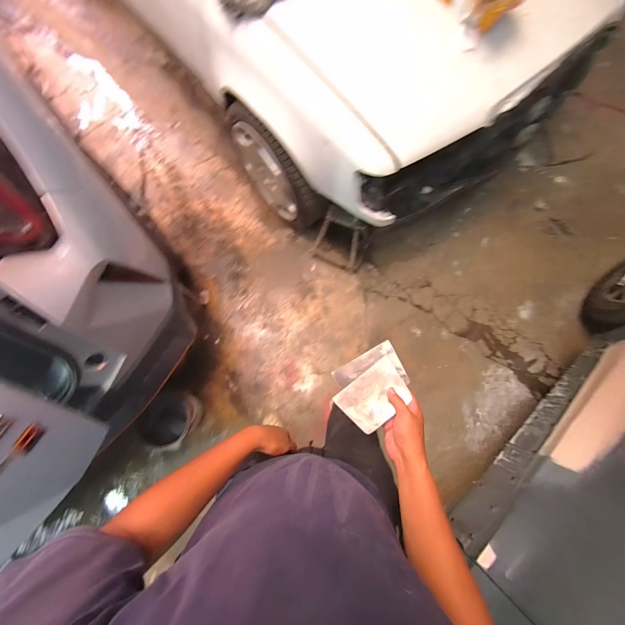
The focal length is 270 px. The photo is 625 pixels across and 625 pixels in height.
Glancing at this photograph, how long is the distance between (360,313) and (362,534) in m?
1.275

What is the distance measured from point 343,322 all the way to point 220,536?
4.251 ft

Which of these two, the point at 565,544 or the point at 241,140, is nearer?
the point at 565,544

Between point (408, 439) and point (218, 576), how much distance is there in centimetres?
34.2

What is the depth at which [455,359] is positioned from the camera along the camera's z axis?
1488mm

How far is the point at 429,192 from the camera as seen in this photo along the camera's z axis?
1186mm

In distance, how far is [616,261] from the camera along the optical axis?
153.6cm

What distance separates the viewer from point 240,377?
145.4cm

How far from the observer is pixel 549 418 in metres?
1.107

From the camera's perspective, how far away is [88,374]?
78.0cm

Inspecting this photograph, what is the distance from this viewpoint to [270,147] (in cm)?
111.2

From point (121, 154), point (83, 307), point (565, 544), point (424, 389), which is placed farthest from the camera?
point (121, 154)

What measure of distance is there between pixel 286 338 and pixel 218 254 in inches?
25.57

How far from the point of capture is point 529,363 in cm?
148.9

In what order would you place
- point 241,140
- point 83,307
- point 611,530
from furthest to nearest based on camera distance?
point 241,140, point 611,530, point 83,307

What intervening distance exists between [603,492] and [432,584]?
30.50 inches

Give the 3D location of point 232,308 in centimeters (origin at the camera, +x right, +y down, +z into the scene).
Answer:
(-45.5, -2.0, 153.4)

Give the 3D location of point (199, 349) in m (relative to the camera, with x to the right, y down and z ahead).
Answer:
(-0.601, 0.196, 1.435)

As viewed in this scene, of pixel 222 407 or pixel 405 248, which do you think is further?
pixel 405 248

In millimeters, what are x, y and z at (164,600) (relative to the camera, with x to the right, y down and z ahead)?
(-120, 232, 217)

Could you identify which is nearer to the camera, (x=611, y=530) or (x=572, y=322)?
(x=611, y=530)

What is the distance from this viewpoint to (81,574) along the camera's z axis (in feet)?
0.861

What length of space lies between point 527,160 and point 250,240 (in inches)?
79.17
